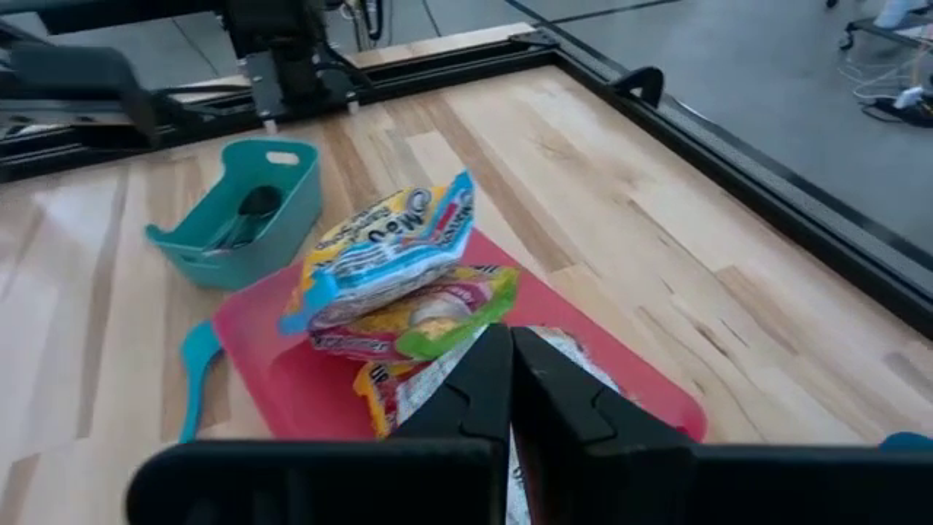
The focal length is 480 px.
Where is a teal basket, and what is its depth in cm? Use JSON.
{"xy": [264, 161], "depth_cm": 47.8}
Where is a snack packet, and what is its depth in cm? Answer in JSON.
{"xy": [397, 245], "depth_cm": 27.9}
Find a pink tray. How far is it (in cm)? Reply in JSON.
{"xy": [299, 379], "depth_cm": 34.0}
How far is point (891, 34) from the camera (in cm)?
245.9
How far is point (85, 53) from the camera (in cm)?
17.4
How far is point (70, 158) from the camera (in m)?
0.547
